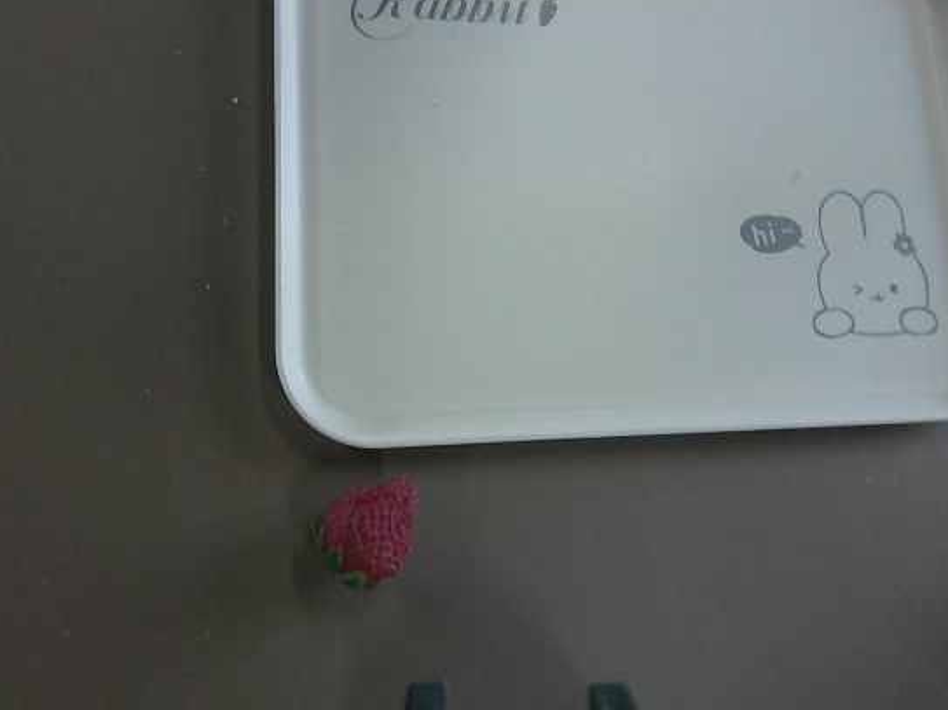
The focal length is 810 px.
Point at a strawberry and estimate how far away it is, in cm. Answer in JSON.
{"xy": [365, 527], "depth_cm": 27.1}
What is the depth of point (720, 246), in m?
0.34
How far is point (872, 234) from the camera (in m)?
0.35
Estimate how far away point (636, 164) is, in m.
0.34
